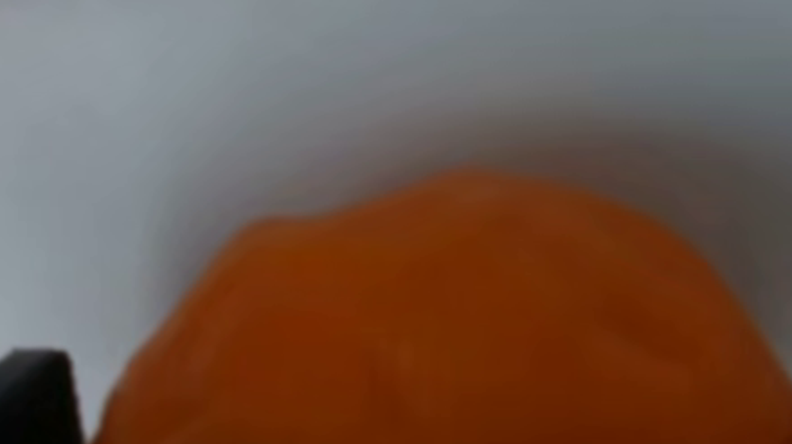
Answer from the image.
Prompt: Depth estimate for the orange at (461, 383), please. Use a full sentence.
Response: From where the picture was taken, the orange at (461, 383) is about 9.5 centimetres away.

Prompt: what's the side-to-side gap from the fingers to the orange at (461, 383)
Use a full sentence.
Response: Compared with the fingertips, the orange at (461, 383) sits off to the side by 0.6 centimetres to the left.

